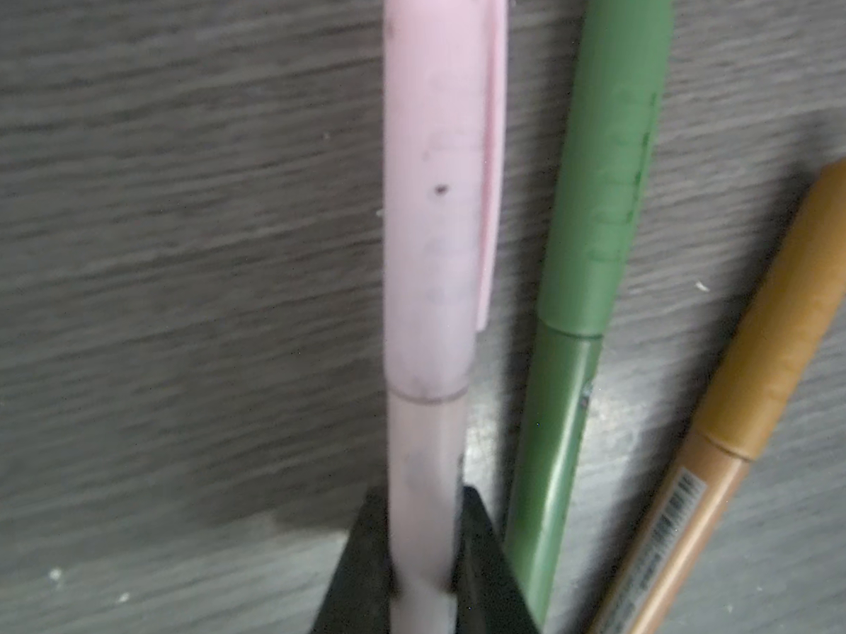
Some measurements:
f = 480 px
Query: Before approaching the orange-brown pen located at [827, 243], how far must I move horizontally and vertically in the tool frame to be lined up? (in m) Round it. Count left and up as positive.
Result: -0.08, 0.05
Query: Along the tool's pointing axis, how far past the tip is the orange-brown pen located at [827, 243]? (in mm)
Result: 19
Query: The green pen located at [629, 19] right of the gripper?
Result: yes
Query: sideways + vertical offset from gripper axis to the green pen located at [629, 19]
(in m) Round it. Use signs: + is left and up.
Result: -0.03, 0.08
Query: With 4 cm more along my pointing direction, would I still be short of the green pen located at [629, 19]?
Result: no
